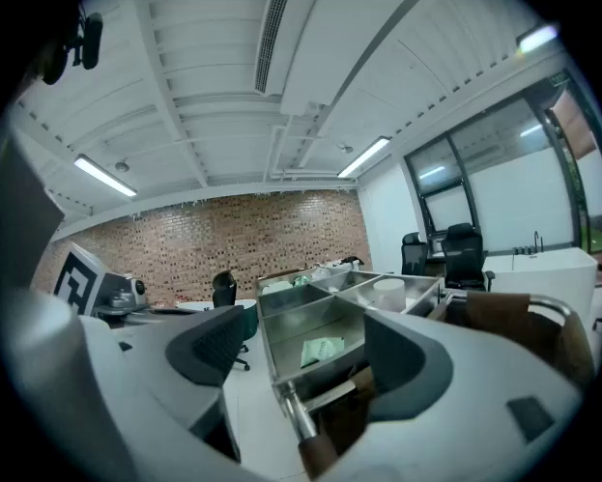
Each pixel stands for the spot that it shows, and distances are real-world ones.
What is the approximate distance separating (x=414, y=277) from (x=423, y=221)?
2.727 meters

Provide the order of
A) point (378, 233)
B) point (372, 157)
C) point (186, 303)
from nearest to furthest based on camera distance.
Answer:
point (186, 303)
point (372, 157)
point (378, 233)

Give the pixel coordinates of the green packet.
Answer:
(321,351)

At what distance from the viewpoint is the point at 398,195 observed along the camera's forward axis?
241.7 cm

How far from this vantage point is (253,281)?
2.572 meters

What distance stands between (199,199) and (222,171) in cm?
68.7

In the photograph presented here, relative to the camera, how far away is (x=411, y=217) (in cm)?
226.7

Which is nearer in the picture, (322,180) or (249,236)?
(249,236)

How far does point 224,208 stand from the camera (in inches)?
100.28

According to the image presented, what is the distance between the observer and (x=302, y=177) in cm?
298.7

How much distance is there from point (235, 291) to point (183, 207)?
81.34 inches

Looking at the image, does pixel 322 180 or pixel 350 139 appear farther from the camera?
pixel 322 180

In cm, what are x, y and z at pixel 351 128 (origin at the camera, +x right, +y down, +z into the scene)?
(77.7, -173.6, 184.1)

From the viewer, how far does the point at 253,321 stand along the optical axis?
220.0cm

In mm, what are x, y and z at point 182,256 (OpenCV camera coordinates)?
(-2170, 288, 2212)

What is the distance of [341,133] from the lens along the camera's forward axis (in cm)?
194.4

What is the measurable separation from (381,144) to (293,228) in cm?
210.5

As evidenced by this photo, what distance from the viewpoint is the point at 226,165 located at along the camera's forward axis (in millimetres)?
2276
